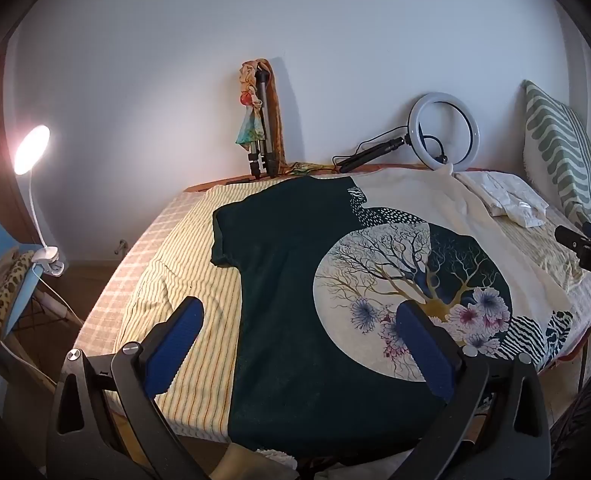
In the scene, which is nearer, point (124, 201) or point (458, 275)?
point (458, 275)

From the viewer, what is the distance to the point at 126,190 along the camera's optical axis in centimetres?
68.2

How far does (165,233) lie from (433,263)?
1.651ft

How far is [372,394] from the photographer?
0.164 m

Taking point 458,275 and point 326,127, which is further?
point 326,127

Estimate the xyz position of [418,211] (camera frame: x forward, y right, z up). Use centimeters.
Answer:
(38.5, 22.9, 5.2)

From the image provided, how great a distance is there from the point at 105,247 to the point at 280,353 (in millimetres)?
1111

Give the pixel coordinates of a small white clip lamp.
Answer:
(32,150)

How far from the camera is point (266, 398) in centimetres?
17.3

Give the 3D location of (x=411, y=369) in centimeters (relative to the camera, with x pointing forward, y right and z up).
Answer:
(17.4, 11.0, -12.4)

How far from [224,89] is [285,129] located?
0.678ft

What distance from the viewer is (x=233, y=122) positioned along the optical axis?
0.563 m

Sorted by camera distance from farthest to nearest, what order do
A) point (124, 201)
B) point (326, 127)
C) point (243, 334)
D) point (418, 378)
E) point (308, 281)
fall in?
point (124, 201)
point (326, 127)
point (308, 281)
point (243, 334)
point (418, 378)

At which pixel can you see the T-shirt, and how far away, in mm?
(297, 283), 285 mm

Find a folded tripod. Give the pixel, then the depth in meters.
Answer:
(263, 128), 0.523 meters

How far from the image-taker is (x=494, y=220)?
13.27 inches

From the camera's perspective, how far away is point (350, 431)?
0.140m

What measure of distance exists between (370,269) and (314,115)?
1.511 ft

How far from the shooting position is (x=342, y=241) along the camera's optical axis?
338 millimetres

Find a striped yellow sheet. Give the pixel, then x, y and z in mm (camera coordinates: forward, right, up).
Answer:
(191,260), at (352, -170, -34)

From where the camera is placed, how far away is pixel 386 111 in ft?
1.753
